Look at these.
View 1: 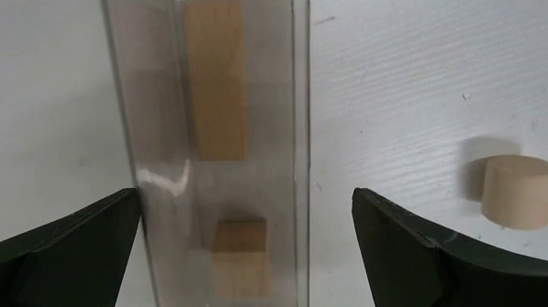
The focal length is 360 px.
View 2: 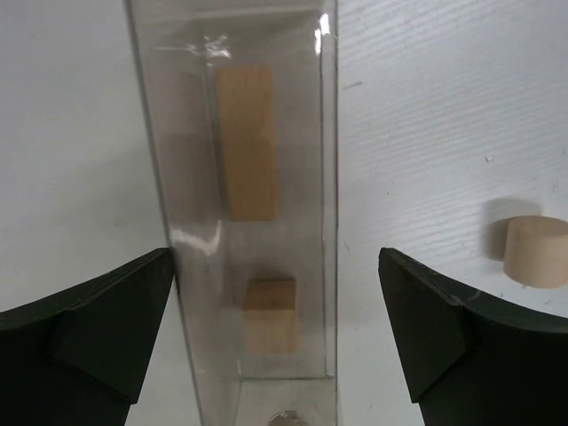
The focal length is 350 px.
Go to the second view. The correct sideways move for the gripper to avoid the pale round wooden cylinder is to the left.
